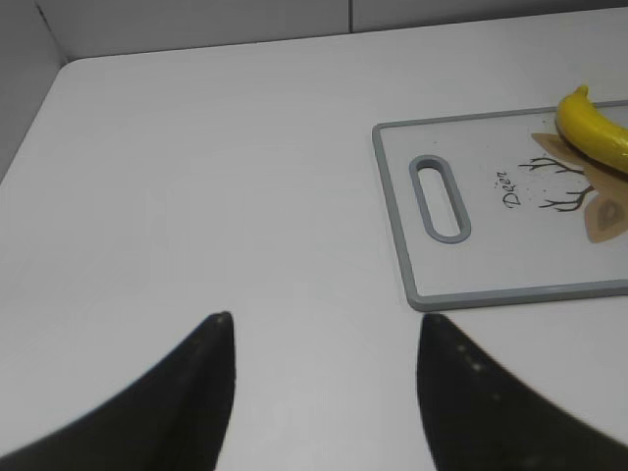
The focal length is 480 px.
What's the z-distance of the spot at (13, 235) from the camera? Measure in m. Round it.
0.45m
How far off is the spot at (373, 38) from whoever took this picture? Measure in m. Round it.
0.64m
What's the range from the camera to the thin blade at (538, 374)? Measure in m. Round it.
not visible
Find the board. Give the pixel, then the depth in m.
(491, 255), 0.39m
